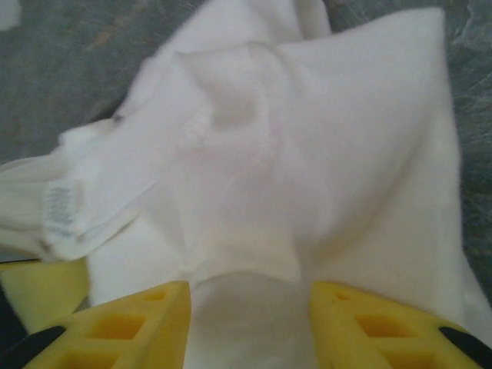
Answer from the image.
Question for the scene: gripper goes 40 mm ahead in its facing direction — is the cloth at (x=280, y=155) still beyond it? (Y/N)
N
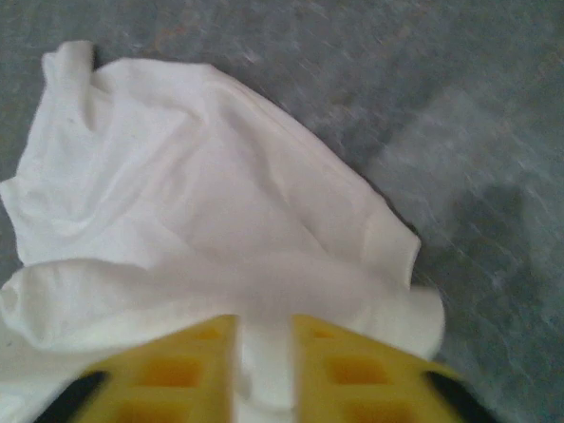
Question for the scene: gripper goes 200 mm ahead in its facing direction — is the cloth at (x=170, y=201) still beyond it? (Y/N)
N
